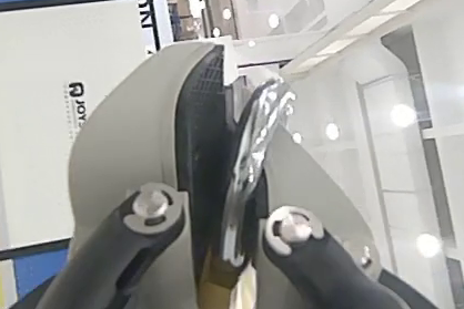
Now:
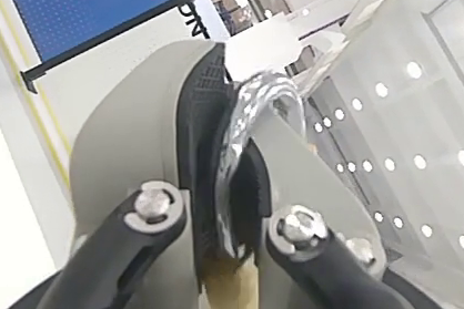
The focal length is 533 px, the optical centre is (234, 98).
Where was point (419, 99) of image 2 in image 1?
[328, 159]
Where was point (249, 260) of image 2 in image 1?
moved
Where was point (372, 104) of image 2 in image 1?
hidden
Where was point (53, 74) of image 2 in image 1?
out of view
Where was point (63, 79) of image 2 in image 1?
out of view
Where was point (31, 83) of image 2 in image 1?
out of view
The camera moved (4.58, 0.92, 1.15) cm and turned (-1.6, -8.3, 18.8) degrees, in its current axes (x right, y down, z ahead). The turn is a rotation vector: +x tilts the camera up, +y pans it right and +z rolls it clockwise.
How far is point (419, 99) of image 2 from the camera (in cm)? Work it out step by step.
In image 1: (328, 159)
Lens distortion: small
Without the rotation = (328, 159) rotated by (1.6, 8.3, -18.8) degrees = (422, 99)
Parallax in x = 422 - 419 = 3 px, too small to triangulate
Depth ≈ 698.9 cm
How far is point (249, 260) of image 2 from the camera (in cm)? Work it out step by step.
In image 1: it moved, so can't triangulate
Depth ≈ 12.1 cm
